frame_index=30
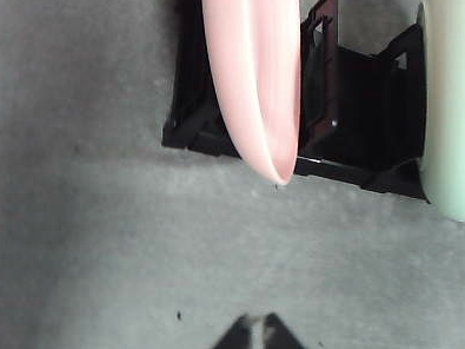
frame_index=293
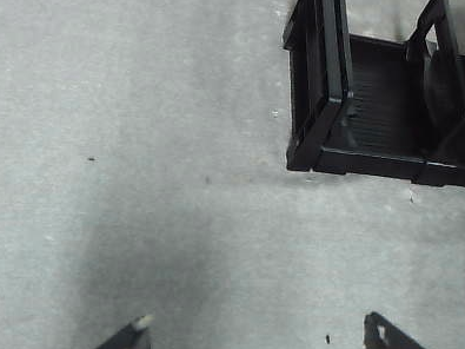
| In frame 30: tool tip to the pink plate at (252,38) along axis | 16 centimetres. |
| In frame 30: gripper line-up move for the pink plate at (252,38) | 0 centimetres left and 6 centimetres up. |
